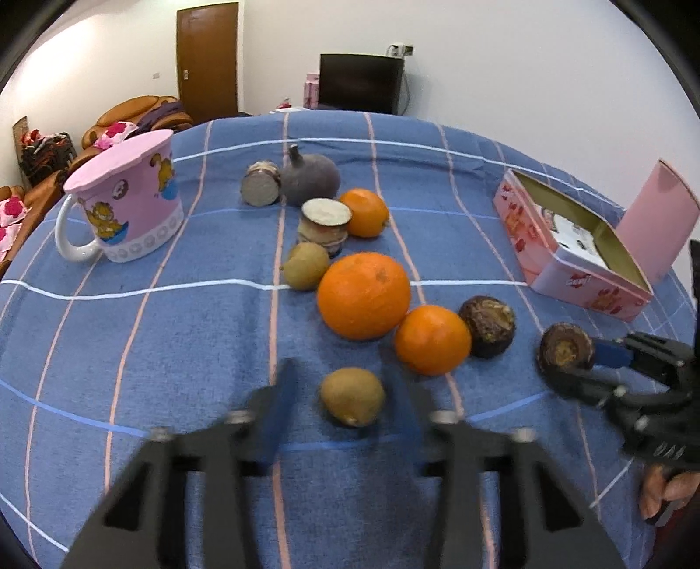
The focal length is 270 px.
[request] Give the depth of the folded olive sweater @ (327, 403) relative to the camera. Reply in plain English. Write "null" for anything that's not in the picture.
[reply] null
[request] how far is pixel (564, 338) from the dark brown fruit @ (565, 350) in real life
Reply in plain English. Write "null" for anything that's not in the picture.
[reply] 0.8 cm
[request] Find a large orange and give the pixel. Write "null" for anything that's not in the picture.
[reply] (362, 295)
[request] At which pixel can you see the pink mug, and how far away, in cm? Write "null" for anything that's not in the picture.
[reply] (127, 197), 13.0 cm
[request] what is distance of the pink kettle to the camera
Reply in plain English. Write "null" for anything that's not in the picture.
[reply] null
